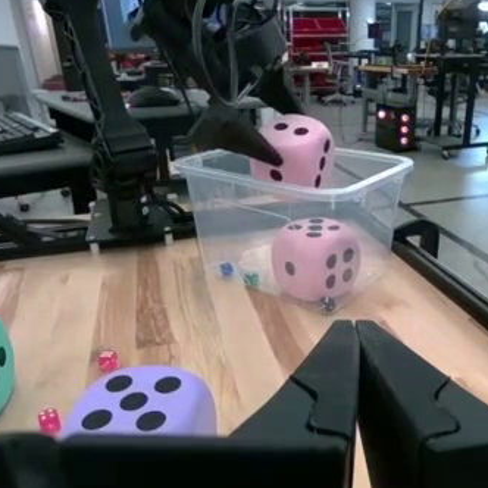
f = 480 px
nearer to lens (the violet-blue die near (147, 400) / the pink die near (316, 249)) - the violet-blue die
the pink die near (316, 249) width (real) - 101 mm
